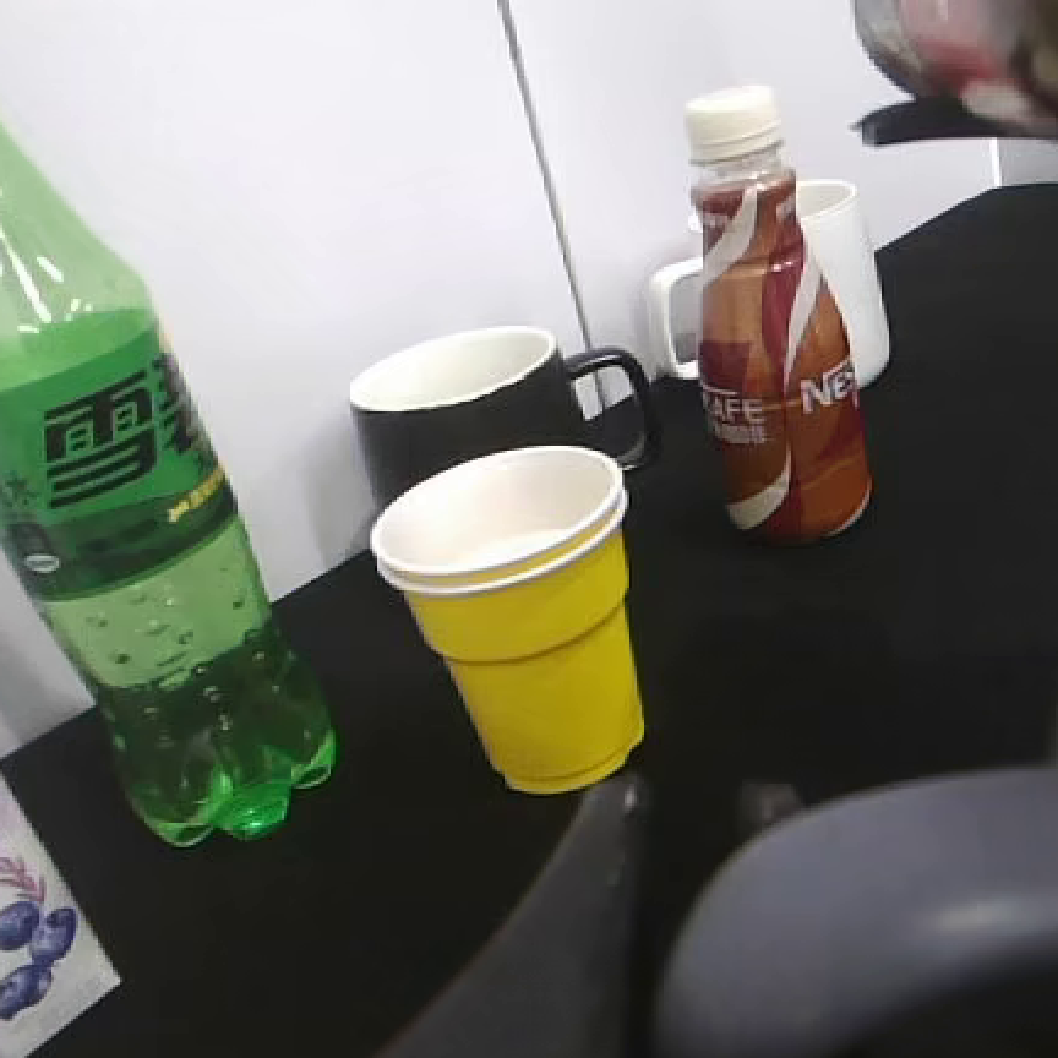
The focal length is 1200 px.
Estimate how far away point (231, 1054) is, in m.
0.281
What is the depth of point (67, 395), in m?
0.293
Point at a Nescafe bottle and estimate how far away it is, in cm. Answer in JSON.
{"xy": [775, 331], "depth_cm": 41.5}
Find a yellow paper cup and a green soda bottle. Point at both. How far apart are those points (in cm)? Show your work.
Yellow paper cup: pixel (513, 625), depth ≈ 31.4 cm
Green soda bottle: pixel (89, 468), depth ≈ 30.0 cm
Gap across the image ≈ 11.0 cm
Depth gap = 31.4 − 30.0 = 1.4 cm
Straight-line distance = √(gap across the image² + depth gap²) = √(11.0² + 1.4²) = 11.1 cm
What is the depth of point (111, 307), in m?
0.302
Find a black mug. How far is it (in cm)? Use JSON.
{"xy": [481, 405], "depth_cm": 42.4}
